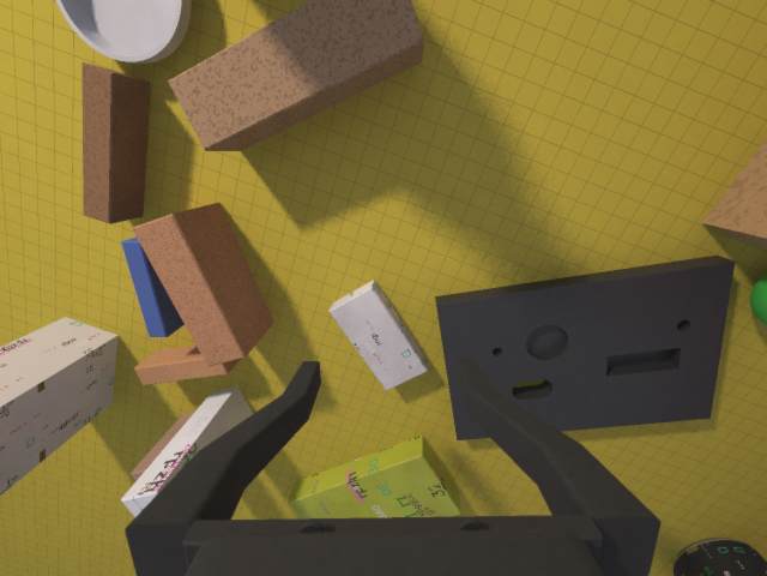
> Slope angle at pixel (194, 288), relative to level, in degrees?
0
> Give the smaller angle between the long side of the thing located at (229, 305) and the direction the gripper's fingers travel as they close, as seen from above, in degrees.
74
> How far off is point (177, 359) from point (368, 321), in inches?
5.4
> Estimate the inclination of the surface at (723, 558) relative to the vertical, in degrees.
0
